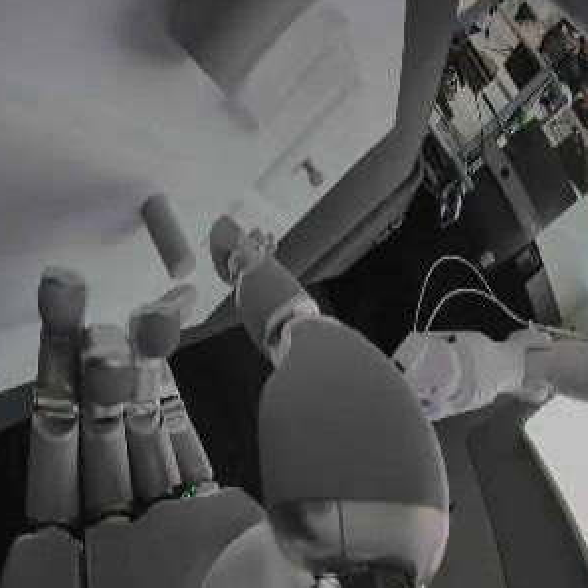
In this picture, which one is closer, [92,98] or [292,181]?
[92,98]

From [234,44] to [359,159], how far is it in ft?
0.983

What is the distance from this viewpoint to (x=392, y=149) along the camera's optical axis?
0.433 metres

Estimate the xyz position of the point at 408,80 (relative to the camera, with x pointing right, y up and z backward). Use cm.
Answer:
(13.8, 19.0, -26.5)

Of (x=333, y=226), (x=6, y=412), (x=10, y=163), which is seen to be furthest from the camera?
(x=333, y=226)

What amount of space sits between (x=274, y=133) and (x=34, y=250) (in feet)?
0.517

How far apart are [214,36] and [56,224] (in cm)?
9.0

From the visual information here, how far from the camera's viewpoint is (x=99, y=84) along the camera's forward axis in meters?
0.067

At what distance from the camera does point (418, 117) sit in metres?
0.390

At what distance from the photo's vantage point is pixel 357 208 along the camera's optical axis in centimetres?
61.6

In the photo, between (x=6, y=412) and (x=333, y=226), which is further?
(x=333, y=226)

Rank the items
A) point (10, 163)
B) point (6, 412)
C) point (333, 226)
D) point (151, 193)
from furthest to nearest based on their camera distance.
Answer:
1. point (333, 226)
2. point (6, 412)
3. point (151, 193)
4. point (10, 163)

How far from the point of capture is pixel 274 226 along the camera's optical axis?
0.326 m

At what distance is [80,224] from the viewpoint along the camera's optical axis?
9.7 centimetres

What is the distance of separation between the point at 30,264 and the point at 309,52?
17.6 cm

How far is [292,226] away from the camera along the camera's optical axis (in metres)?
0.381

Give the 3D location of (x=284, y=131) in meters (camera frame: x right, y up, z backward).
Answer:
(-0.003, 0.094, -0.185)

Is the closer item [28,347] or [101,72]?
[101,72]

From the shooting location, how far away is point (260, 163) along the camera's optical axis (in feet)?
0.642

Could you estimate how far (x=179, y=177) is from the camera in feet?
0.453

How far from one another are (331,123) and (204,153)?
123mm

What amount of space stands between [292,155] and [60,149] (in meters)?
0.176

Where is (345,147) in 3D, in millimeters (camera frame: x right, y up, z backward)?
(60, 127, -284)
